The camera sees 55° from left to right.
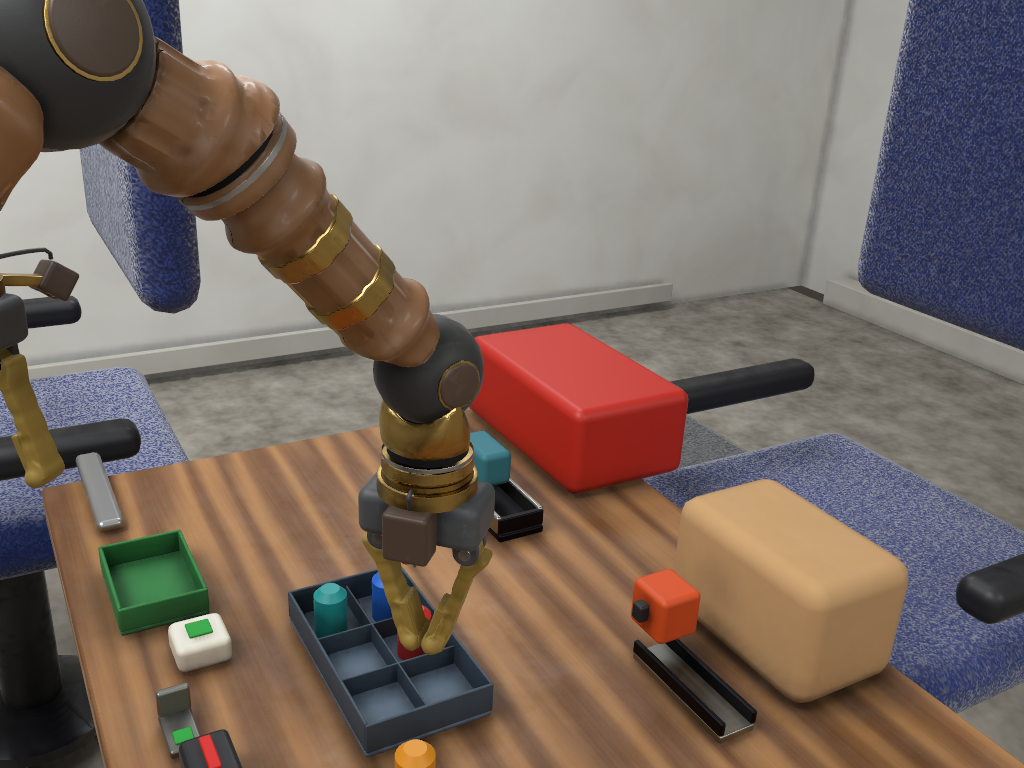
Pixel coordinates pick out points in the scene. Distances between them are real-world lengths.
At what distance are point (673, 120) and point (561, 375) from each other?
3022 millimetres

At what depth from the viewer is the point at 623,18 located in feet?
12.367

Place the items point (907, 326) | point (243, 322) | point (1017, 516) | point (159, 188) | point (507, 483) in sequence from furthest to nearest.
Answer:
point (907, 326), point (243, 322), point (1017, 516), point (507, 483), point (159, 188)

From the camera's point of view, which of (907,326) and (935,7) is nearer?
(935,7)

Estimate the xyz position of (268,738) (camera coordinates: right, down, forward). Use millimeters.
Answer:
(-208, 302, 838)

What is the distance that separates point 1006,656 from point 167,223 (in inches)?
48.42

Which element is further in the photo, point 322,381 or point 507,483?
point 322,381

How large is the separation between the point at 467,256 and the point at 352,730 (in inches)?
121.02

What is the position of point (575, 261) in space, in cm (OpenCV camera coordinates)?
(26.3, -50.8, 407.8)

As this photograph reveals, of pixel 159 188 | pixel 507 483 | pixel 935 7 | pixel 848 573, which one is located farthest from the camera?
pixel 935 7

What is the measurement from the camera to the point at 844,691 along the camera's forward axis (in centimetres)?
93.0

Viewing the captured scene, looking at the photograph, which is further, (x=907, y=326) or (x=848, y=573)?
(x=907, y=326)

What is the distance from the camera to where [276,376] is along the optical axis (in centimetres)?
344.9

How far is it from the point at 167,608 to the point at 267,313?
2.633 metres

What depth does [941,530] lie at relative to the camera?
1.491 meters

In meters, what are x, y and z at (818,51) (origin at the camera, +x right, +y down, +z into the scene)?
(1.343, -1.457, 4.307)

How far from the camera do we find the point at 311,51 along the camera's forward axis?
10.631 feet

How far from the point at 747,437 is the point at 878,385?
77.8 cm

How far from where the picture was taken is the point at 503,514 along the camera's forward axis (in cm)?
117.9

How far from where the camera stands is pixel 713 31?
3.996 m

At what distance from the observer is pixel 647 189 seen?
13.532ft

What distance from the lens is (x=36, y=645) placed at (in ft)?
5.613

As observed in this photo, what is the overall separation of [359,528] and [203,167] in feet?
2.426
